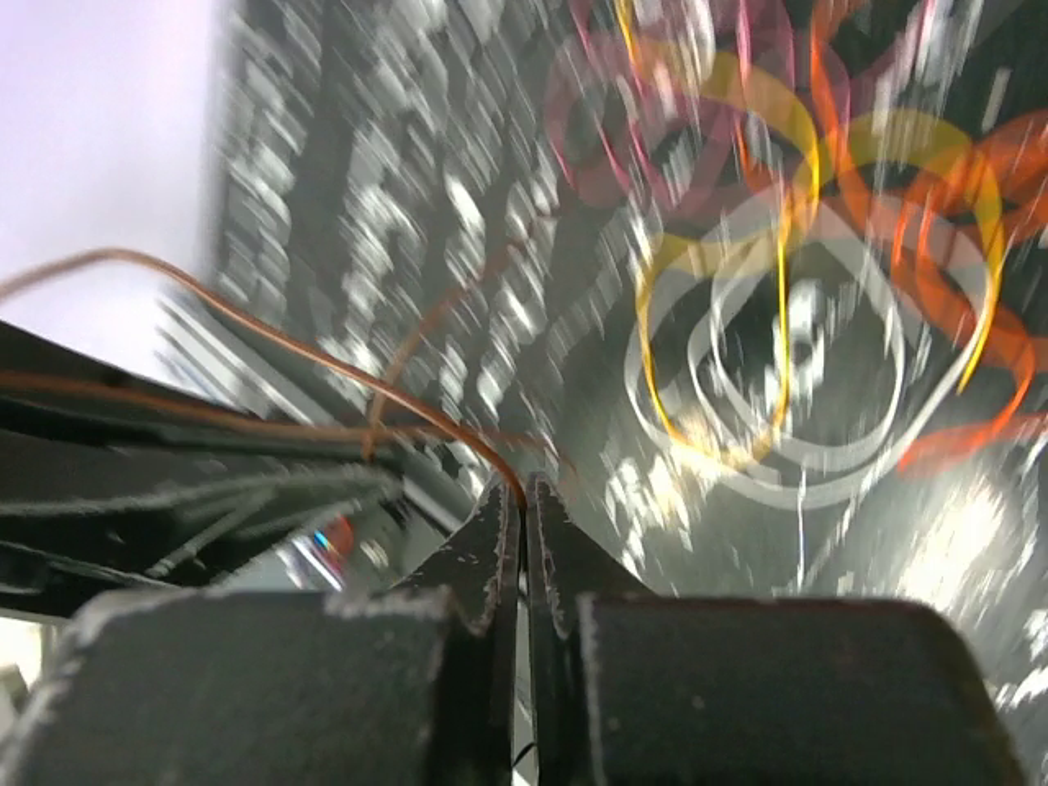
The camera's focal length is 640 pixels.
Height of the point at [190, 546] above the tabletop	8.5 inches
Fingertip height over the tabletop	7.1 inches
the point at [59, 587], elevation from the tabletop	9.7 inches
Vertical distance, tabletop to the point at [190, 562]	8.5 inches
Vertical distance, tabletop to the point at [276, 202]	0.0 inches
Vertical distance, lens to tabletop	11.5 inches
